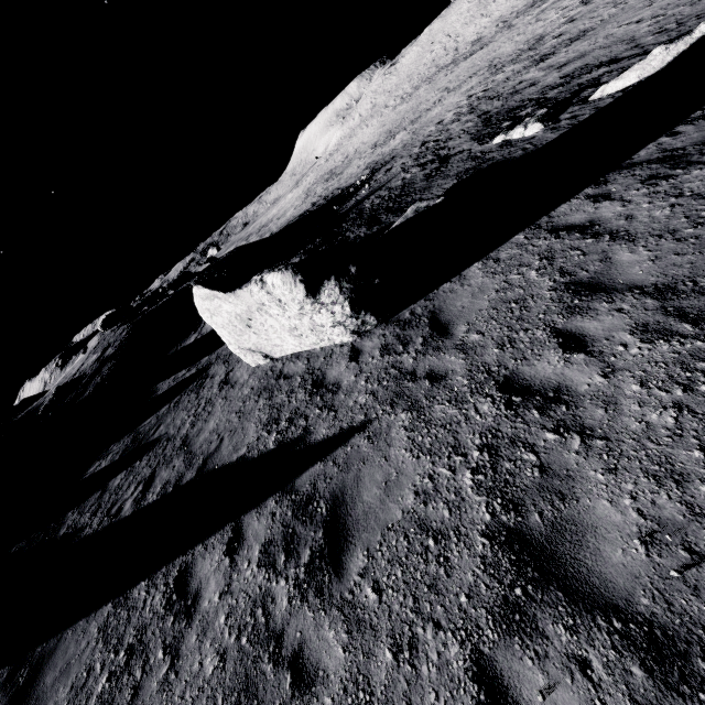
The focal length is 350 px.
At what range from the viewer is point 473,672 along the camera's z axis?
2969 mm

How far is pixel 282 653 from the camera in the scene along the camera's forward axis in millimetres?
3922

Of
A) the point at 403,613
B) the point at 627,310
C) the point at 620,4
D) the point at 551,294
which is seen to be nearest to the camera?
the point at 403,613

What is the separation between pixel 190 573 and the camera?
5570 mm

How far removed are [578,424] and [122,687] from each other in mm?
6758

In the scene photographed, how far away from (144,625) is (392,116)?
6257cm

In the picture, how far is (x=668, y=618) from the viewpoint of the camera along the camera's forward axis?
8.58 feet

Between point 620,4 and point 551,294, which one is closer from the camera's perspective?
point 551,294

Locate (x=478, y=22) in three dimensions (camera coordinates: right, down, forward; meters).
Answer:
(18.30, -47.88, 51.16)

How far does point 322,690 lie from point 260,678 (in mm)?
850

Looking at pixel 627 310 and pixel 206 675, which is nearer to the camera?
pixel 206 675

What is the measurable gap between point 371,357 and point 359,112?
85.6m

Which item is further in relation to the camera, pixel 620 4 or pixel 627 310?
pixel 620 4

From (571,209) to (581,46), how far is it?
1815cm

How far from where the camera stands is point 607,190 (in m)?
7.11

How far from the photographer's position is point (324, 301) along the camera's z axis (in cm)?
764

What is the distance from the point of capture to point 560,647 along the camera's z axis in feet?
9.20

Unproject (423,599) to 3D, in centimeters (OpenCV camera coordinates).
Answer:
(72, 250, 356)

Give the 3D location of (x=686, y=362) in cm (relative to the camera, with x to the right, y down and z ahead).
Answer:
(365, 11, 385)

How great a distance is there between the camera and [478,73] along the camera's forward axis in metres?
32.7

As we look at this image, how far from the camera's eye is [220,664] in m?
4.21

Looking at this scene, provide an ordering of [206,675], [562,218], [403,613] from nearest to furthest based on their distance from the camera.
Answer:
[403,613], [206,675], [562,218]

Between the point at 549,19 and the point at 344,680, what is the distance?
4281 centimetres
